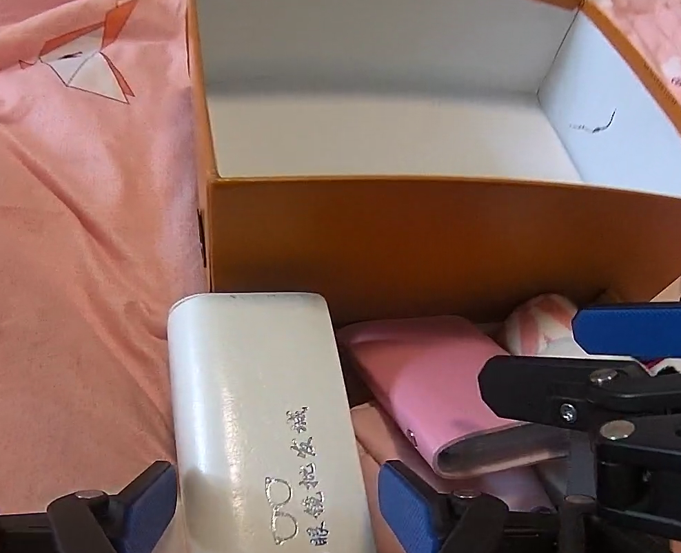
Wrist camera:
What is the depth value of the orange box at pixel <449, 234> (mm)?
Roughly 204 mm from the viewpoint.
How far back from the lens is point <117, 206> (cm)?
Close to 27.3 cm.
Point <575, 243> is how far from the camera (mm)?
The depth is 230 mm.
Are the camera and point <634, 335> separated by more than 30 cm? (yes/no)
No.
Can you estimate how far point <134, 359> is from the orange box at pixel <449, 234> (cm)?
That's roughly 15.1 cm.
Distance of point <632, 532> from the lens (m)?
Depth: 0.076 m.
